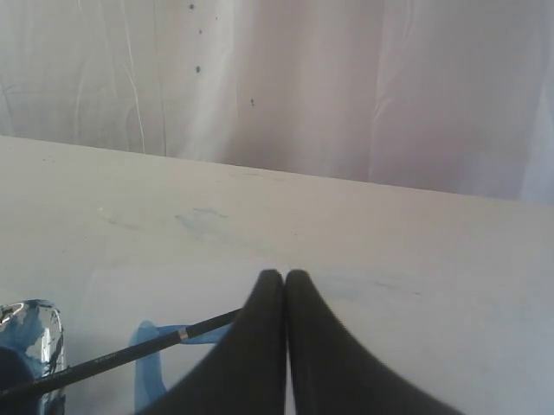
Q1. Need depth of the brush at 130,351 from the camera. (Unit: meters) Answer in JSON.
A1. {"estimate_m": 0.324}

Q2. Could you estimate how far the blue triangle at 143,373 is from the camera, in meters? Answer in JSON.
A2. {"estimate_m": 0.350}

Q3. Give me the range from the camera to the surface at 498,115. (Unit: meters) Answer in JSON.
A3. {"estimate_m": 0.686}

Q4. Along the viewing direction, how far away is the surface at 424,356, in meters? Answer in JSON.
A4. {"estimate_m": 0.374}

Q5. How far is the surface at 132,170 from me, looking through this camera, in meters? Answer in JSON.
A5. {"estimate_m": 0.721}

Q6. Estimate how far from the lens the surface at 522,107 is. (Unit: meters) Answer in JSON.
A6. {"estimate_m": 0.673}

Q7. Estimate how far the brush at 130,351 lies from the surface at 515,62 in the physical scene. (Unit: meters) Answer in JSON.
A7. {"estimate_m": 0.653}

